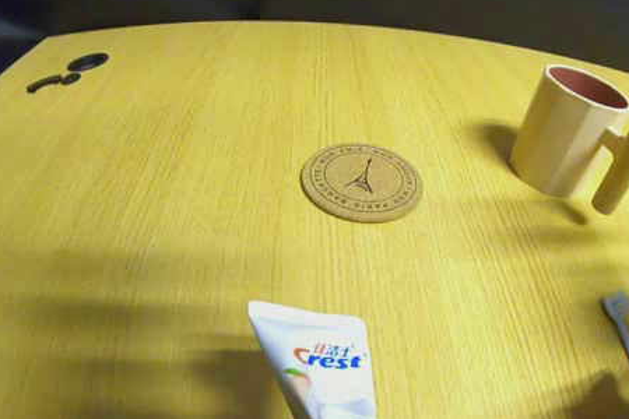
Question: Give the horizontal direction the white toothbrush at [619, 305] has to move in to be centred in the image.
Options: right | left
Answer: left

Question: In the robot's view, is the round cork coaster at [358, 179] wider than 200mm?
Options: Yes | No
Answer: No

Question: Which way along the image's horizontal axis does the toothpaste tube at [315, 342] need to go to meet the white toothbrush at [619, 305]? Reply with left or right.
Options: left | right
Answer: right

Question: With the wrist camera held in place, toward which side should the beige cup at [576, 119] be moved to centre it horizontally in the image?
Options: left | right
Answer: left

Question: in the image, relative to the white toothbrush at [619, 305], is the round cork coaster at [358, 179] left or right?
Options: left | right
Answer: left

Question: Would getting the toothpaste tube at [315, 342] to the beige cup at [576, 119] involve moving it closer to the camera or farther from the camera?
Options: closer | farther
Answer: farther

